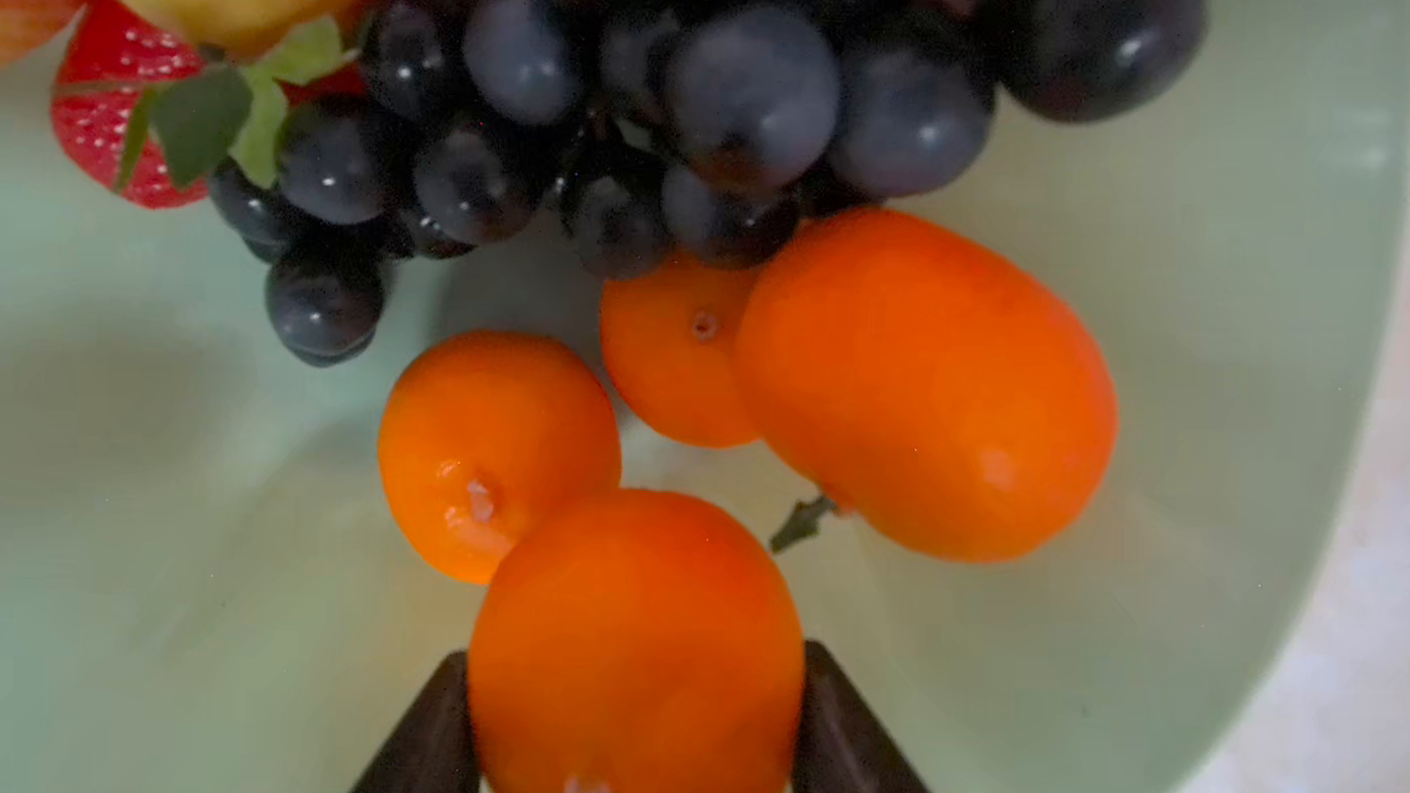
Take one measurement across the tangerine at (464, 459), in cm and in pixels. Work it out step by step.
Actual span ≈ 3.8 cm
Endpoints: (392, 513), (588, 369)
Apparent span = √((588 − 392)² + (513 − 369)²) = 243 px
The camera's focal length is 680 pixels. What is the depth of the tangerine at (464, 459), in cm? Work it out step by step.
Depth = focal length × actual span ÷ apparent span = 680 × 3.8 ÷ 243 = 10.6 cm
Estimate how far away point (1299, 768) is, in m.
0.140
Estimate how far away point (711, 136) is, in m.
0.070
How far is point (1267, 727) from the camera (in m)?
0.140
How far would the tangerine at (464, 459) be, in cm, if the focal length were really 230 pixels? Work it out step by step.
Depth = focal length × actual span ÷ apparent span = 230 × 3.8 ÷ 243 = 3.6 cm
